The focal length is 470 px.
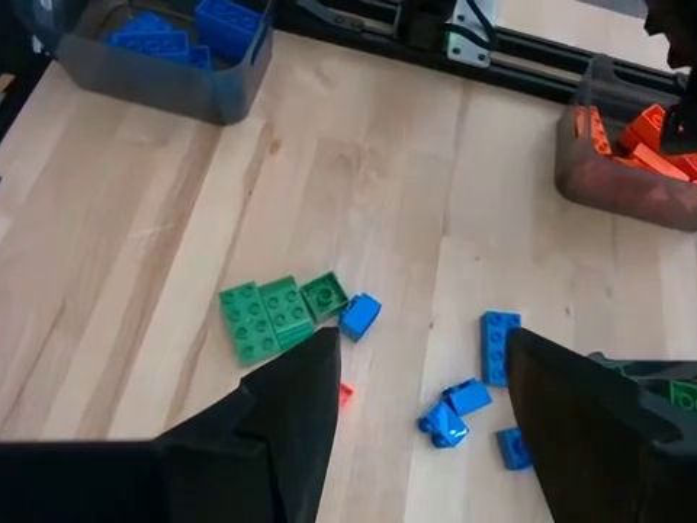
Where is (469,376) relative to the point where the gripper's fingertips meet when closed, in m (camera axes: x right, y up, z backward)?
(0.090, -0.084, -0.305)

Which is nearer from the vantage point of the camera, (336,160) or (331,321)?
(331,321)

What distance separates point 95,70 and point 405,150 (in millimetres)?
302

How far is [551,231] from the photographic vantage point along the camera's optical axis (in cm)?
47.6

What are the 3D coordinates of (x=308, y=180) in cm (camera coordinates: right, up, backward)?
(-3.9, 8.0, -47.1)

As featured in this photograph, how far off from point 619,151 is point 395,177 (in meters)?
0.259

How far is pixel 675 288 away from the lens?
46.5cm

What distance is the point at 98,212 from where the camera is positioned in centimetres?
43.9

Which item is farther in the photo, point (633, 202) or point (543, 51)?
point (543, 51)

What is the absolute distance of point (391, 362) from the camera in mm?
412

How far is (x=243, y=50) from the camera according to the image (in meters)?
0.482

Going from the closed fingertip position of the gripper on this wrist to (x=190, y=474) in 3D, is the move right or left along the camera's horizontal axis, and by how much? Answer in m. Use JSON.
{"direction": "left", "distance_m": 0.031}

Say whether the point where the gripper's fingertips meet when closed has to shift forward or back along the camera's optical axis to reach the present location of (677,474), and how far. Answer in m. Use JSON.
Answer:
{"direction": "back", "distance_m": 0.056}

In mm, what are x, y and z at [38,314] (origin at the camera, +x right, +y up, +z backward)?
(-253, -43, -401)

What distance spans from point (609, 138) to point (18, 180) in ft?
1.978

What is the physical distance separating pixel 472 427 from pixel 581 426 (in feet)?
1.156

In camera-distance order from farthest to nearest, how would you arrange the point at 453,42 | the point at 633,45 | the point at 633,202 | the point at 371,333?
the point at 633,45, the point at 453,42, the point at 633,202, the point at 371,333

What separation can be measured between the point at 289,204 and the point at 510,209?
8.93 inches

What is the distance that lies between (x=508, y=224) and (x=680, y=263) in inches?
7.68

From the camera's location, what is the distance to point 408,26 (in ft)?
1.678

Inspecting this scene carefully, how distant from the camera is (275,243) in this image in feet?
1.455

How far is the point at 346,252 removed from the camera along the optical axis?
447mm

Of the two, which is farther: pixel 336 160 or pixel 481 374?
pixel 336 160

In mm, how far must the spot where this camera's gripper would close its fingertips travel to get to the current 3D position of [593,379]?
40

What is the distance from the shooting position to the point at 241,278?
0.428 meters

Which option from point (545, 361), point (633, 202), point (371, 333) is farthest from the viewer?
point (633, 202)

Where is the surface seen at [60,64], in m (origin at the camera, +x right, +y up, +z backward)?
(-0.289, 0.198, -0.493)
